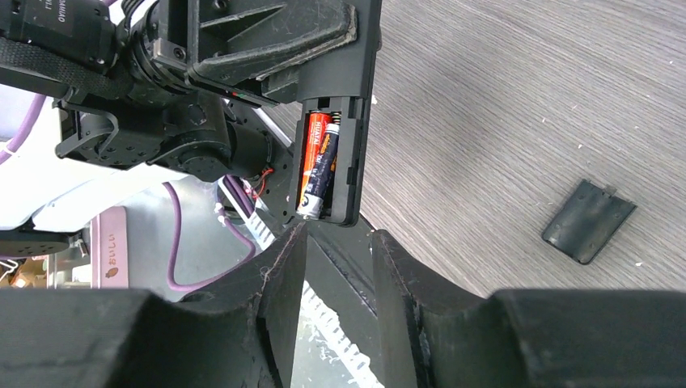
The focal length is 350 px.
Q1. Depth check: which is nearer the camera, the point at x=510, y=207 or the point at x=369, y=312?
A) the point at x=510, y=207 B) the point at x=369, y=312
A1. A)

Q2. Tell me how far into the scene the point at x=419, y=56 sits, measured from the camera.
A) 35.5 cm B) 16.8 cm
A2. A)

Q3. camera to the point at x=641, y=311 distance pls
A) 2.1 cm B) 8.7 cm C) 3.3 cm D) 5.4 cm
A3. C)

